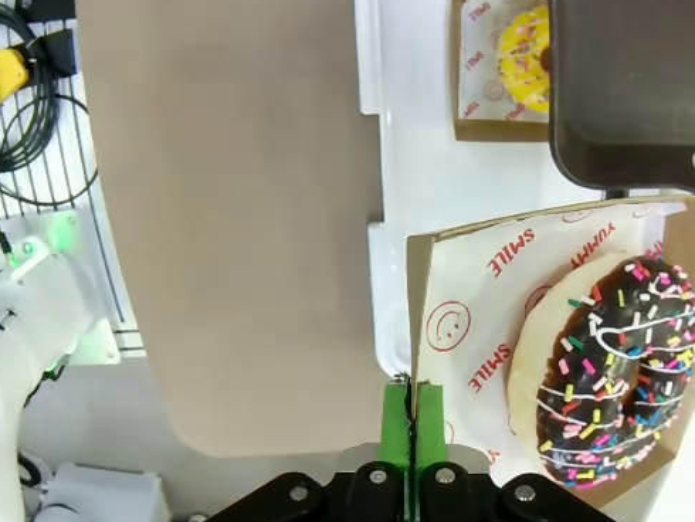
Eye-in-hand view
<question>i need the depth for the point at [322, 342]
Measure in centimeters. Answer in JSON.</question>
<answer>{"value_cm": 54.5}</answer>
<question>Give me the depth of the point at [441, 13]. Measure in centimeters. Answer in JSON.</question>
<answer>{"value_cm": 40.0}</answer>
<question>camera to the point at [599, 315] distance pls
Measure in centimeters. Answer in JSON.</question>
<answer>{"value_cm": 15.2}</answer>
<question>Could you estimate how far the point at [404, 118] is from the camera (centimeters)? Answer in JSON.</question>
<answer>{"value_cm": 44.0}</answer>
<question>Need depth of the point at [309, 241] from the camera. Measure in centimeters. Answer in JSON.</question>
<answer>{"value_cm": 49.6}</answer>
